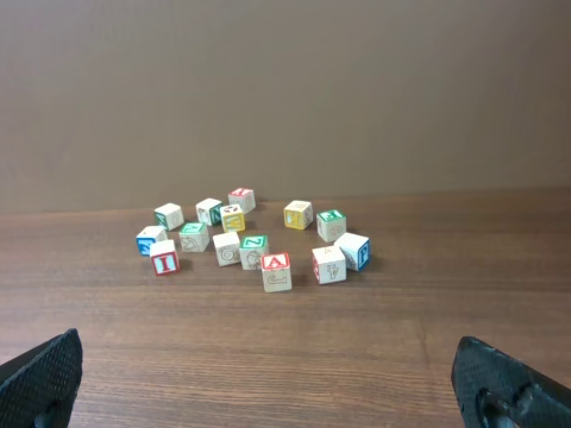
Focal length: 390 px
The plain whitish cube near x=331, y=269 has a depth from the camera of 16 inches.
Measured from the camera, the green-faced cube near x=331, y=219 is 20 inches away.
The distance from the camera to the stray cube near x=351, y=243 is 17 inches.
